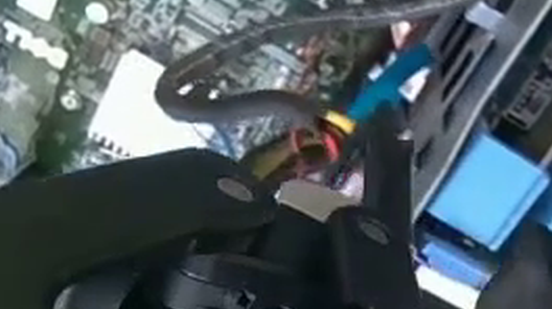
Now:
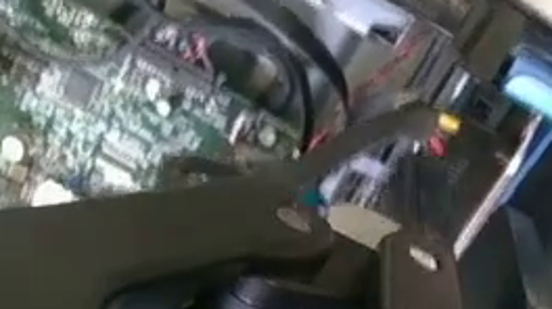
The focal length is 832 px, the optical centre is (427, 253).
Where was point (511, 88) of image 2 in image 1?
out of view
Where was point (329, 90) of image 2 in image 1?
out of view
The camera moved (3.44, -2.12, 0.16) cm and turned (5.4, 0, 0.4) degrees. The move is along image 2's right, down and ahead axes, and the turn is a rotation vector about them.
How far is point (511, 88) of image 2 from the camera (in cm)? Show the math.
In image 1: out of view, so can't triangulate
Estimated depth ≈ 18.0 cm
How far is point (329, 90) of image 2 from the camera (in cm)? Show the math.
In image 1: out of view, so can't triangulate
Estimated depth ≈ 32.5 cm
